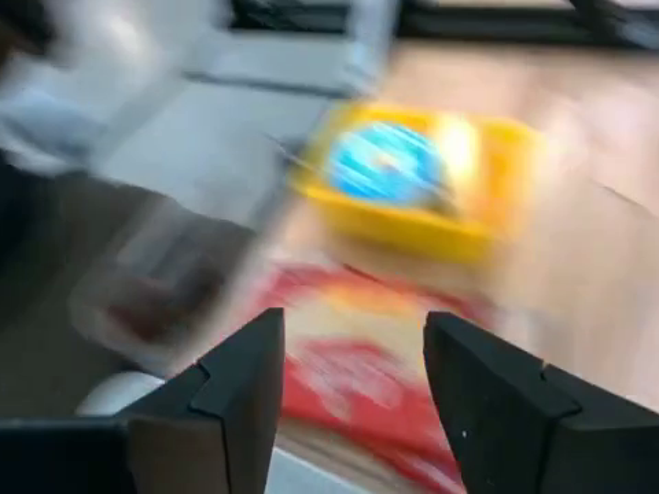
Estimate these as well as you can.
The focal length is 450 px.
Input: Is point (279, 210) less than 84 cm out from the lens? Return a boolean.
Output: true
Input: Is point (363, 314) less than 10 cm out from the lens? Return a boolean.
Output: false
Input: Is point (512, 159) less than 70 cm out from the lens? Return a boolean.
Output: true
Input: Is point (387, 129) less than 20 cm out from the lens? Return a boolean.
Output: false
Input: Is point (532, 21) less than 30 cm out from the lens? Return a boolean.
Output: false
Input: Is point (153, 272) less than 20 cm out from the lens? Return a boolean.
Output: false
